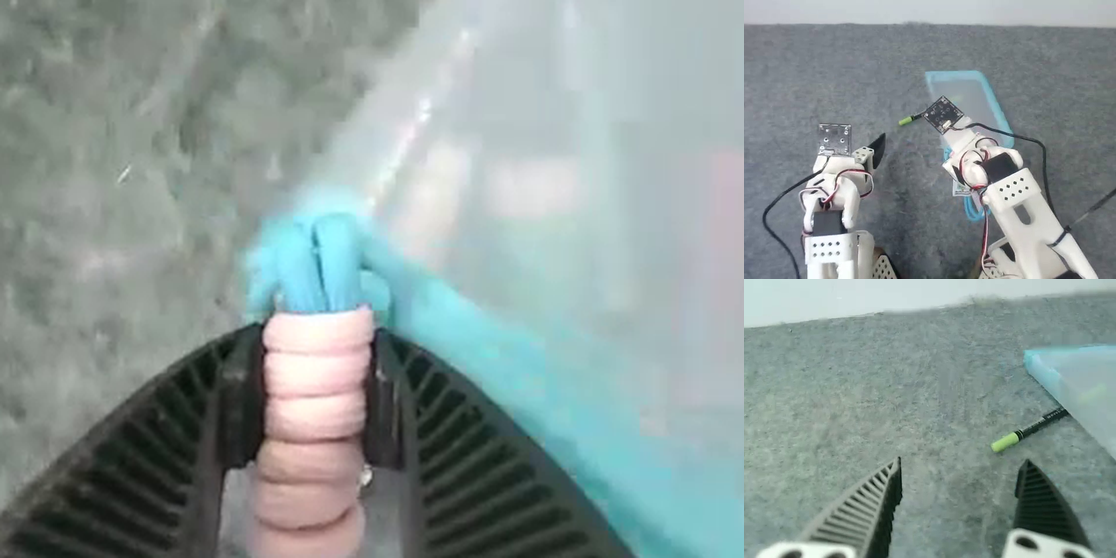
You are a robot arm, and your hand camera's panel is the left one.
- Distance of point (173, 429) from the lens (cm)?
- 10.8 centimeters
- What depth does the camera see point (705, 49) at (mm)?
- 214 millimeters
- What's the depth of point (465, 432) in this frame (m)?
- 0.110 meters
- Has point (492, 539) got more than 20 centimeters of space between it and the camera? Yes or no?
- No
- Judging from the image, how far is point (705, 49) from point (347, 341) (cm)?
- 13.8 centimeters
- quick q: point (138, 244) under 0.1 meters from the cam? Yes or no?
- No
